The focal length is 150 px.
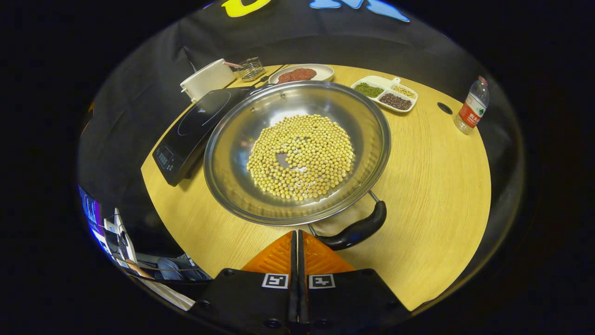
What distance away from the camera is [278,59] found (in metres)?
0.518

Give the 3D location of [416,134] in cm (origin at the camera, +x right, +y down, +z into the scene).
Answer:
(24.0, -8.4, 22.6)

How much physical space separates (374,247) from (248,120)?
313 millimetres

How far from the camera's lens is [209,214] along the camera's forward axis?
0.787ft

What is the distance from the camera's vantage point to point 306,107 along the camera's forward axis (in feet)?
0.839

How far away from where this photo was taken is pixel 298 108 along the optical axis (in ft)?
0.851

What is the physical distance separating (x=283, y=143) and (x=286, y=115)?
2.74 inches

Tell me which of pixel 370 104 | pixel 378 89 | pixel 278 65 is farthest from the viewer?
pixel 278 65

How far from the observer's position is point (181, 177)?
252 millimetres

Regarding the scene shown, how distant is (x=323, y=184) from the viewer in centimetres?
20.4

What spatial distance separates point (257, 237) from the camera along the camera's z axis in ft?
0.671

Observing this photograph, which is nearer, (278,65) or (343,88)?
(343,88)

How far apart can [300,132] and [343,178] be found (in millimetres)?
117

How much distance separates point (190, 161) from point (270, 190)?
20.9 cm

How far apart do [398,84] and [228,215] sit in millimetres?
558

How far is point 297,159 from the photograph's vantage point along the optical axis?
0.231 metres

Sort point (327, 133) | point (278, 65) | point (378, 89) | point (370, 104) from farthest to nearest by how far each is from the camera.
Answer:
1. point (278, 65)
2. point (378, 89)
3. point (327, 133)
4. point (370, 104)

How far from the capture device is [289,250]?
103mm

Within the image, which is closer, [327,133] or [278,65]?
[327,133]

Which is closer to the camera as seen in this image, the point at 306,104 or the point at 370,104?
the point at 370,104

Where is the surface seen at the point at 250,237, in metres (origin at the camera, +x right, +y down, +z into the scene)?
(-0.076, 0.120, 0.206)

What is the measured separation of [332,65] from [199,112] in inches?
20.58

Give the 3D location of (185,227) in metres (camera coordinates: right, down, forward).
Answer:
(-0.251, 0.140, 0.236)
